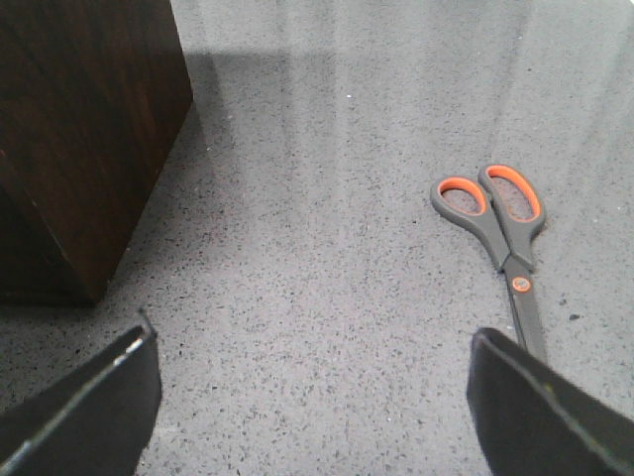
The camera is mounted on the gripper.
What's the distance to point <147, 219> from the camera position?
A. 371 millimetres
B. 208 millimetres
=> A. 371 millimetres
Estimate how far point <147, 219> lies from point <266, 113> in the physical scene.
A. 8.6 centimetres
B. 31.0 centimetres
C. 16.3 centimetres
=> C. 16.3 centimetres
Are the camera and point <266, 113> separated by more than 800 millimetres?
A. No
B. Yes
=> A. No
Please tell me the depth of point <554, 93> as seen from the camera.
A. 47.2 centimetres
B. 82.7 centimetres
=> A. 47.2 centimetres
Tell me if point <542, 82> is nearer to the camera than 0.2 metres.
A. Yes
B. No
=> B. No
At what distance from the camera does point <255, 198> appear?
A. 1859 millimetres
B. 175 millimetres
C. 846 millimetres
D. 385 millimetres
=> D. 385 millimetres
